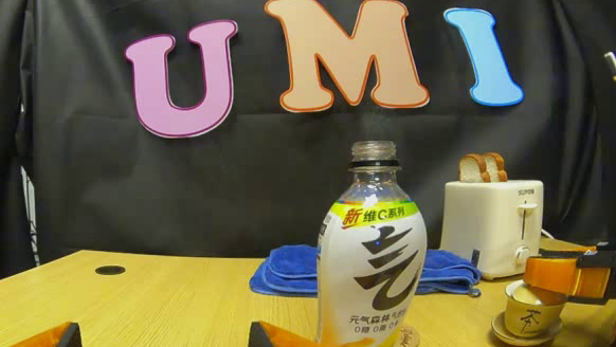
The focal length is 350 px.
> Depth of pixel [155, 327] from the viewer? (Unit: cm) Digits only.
32.5
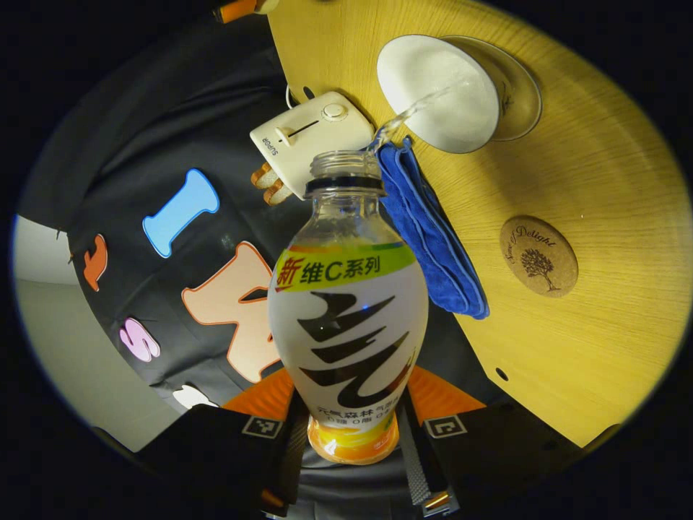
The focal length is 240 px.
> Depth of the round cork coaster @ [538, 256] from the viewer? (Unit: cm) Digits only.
18.5
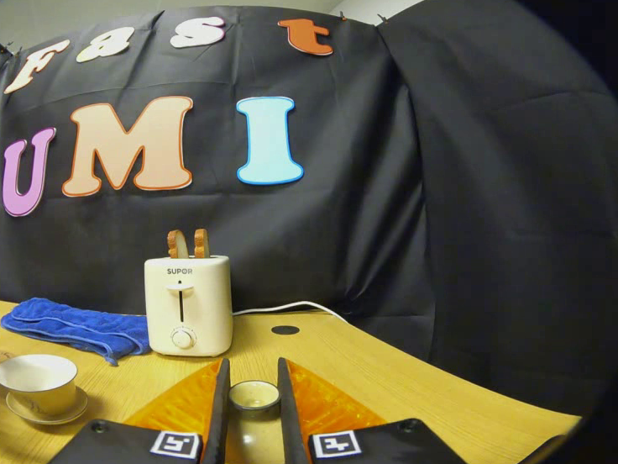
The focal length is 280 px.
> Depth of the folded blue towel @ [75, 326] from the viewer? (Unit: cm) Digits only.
31.5
